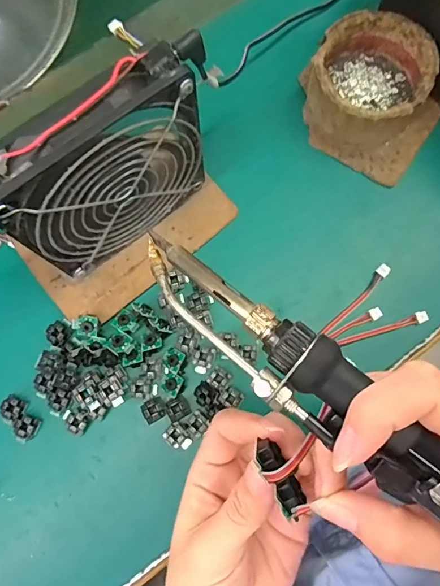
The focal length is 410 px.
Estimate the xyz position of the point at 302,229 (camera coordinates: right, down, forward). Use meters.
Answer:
(0.061, -0.047, 0.302)

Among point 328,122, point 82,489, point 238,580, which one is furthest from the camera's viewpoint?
point 328,122

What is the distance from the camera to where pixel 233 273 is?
30.3 cm

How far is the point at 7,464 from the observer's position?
283mm

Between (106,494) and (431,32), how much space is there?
387mm

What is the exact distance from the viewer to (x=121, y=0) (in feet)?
1.158

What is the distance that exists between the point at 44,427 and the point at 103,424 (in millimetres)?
40

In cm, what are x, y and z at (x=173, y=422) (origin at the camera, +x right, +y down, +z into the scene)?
(-3.0, 8.7, 27.8)

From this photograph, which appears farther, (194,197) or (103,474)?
(194,197)

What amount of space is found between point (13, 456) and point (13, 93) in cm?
27.7

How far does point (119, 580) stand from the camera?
0.268m

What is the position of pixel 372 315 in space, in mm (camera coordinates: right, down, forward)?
(108, 16, 289)

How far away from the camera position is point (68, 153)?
0.623 feet

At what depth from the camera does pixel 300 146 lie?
325 mm

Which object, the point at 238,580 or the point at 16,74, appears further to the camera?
the point at 16,74

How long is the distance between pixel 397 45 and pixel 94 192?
0.256m

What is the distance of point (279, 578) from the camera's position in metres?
0.202

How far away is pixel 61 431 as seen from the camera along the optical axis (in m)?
0.285

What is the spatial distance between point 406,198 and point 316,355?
0.217 meters

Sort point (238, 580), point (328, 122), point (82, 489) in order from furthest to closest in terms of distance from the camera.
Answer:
point (328, 122), point (82, 489), point (238, 580)

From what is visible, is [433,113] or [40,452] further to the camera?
[433,113]

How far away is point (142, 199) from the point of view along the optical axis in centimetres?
26.5

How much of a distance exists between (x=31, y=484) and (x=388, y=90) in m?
0.387
